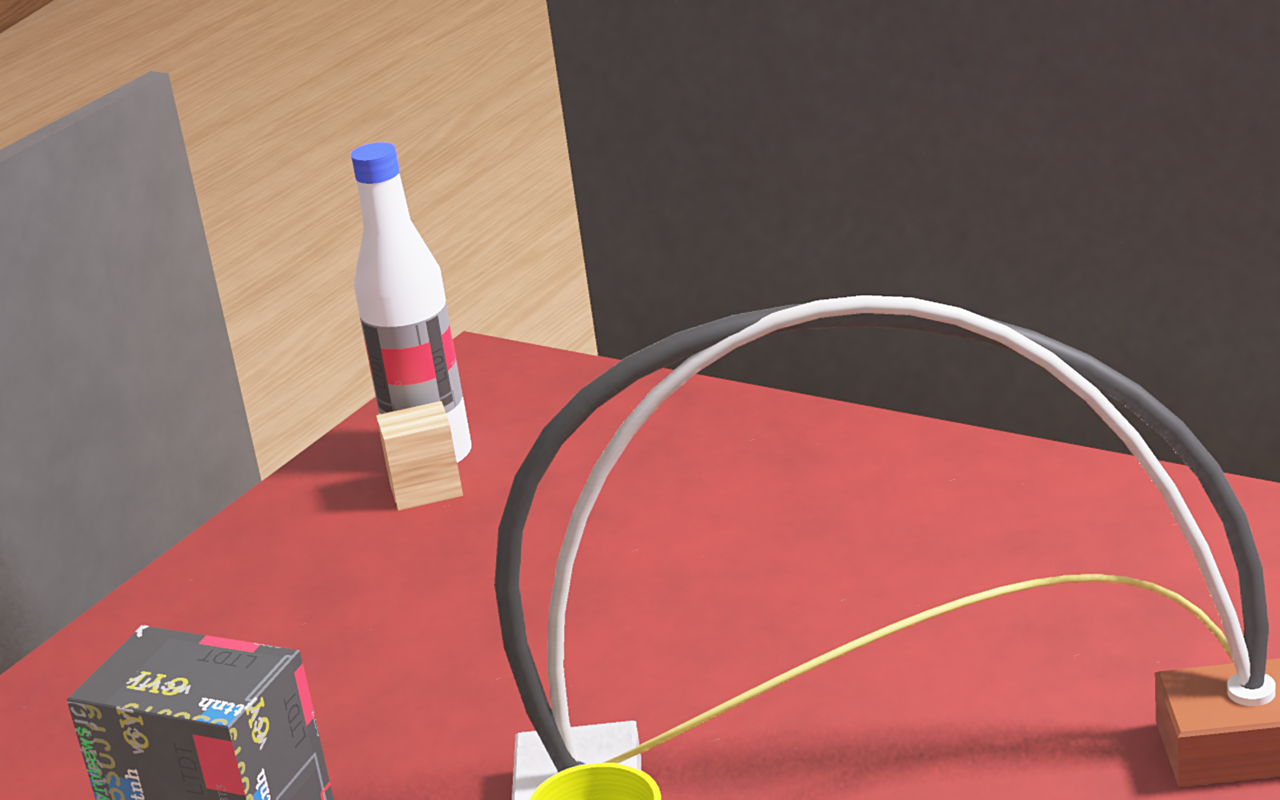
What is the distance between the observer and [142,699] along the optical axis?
109.9cm

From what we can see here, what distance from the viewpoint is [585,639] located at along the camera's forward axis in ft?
4.703

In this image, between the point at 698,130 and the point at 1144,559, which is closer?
the point at 1144,559

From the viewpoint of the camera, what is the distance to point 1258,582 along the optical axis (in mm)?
1231

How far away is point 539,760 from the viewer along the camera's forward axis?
1.285 metres

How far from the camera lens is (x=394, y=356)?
160.0 centimetres

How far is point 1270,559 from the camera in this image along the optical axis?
55.90 inches

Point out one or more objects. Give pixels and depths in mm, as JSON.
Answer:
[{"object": "block", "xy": [420, 455], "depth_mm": 1585}]

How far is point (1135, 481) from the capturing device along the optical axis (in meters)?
1.517

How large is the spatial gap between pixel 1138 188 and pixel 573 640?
0.545m

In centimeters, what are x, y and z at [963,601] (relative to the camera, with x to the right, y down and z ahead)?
(16.9, 10.5, 122.0)

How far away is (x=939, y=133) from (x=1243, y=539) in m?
0.581

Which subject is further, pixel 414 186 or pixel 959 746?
pixel 414 186

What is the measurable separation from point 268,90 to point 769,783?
3522 millimetres

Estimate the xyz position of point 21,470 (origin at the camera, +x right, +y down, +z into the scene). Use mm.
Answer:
(-485, 55, 1834)

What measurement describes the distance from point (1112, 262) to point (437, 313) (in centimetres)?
49.5

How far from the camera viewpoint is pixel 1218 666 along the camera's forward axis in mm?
1270

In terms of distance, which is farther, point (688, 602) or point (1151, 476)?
point (688, 602)
